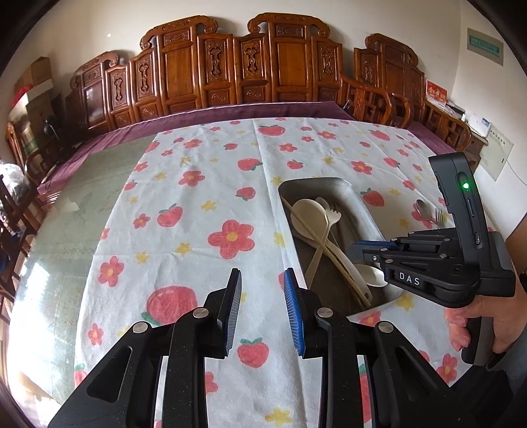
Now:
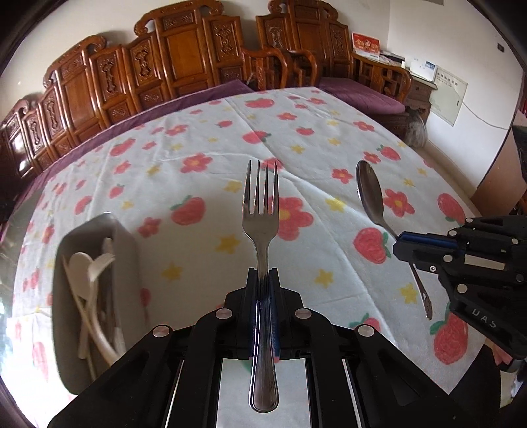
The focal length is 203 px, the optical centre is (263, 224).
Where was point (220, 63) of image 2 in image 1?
[320, 82]
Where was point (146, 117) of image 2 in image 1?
[252, 110]
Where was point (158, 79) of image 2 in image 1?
[264, 79]
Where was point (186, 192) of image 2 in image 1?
[367, 186]
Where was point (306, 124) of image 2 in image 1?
[416, 162]
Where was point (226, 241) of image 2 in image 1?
[402, 221]
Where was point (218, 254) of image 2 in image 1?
[401, 227]
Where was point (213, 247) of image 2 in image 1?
[397, 223]
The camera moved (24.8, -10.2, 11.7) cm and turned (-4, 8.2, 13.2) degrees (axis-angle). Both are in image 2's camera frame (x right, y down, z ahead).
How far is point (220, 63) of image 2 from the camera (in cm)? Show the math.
Same point in image 1: (320, 82)
Lens distortion: too large to triangulate
Depth ≈ 87.3 cm
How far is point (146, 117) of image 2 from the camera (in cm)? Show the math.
Same point in image 1: (252, 110)
Lens distortion: too large to triangulate
Depth ≈ 78.6 cm
